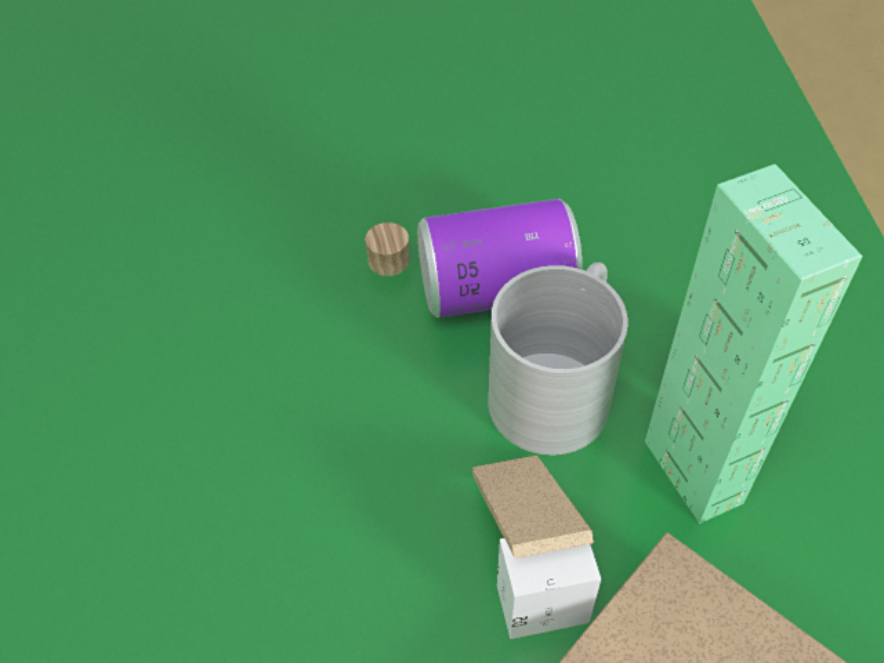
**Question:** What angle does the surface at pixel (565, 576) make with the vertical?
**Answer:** 90°

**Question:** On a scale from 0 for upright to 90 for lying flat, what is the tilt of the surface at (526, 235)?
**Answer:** 70°

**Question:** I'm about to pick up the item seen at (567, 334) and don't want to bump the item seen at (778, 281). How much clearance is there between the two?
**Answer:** 0.03 m

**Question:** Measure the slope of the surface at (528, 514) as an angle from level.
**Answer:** 41°

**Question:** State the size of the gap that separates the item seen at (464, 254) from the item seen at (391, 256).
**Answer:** 0.01 m

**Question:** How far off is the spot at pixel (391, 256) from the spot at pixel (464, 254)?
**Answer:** 0.08 m

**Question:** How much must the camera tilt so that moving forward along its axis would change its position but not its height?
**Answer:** 53°

